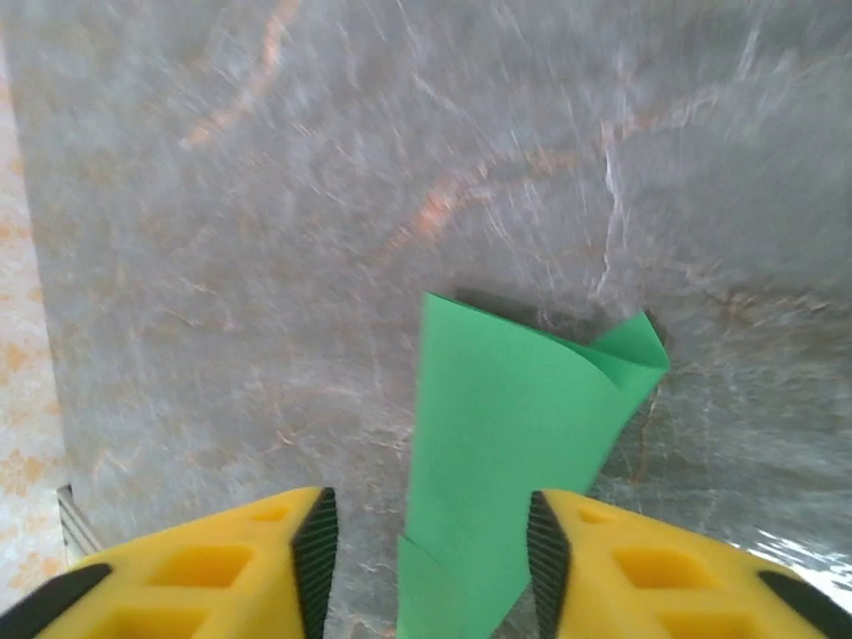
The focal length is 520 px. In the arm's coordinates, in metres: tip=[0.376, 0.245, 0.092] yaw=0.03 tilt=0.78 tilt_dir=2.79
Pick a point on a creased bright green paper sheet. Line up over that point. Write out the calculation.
Creased bright green paper sheet: at (525, 409)
Spot straight below the gripper: (588, 417)
Error right in the picture ≈ -0.019 m
Error up in the picture ≈ -0.002 m
Picture right, in the arm's axes = (cos(yaw), sin(yaw)) = (cos(0.03), sin(0.03)) = (1.000, 0.030)
Picture up, in the arm's axes = (-sin(yaw), cos(yaw)) = (-0.030, 1.000)
Move = error right × picture right + error up × picture up = -0.019 × (1.000, 0.030) + (-0.002) × (-0.030, 1.000) = (-0.019, -0.003) m
New position = tip + move = (0.376, 0.245) + (-0.019, -0.003) = (0.357, 0.242) m
Length of the move = √((-0.019)² + (-0.003)²) = 0.019 m
Lined up before the move (within 0.02 m)? 0.019 < 0.02, so yes
